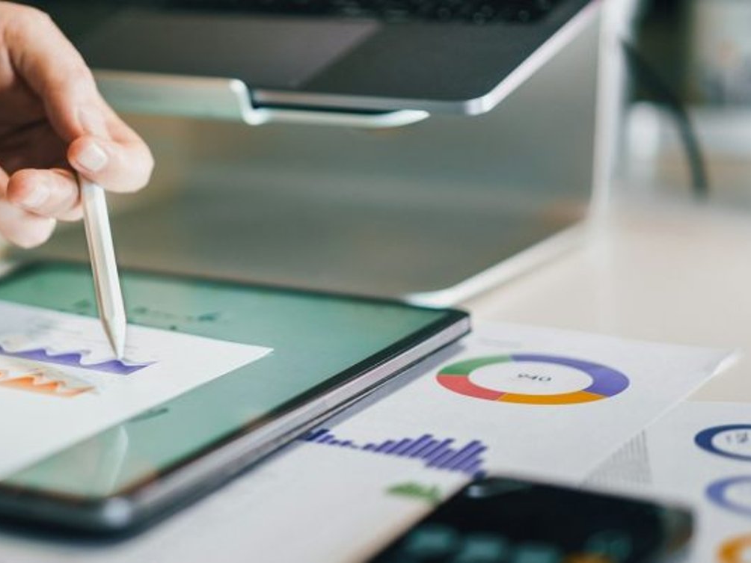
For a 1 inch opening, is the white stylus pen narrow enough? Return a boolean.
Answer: true
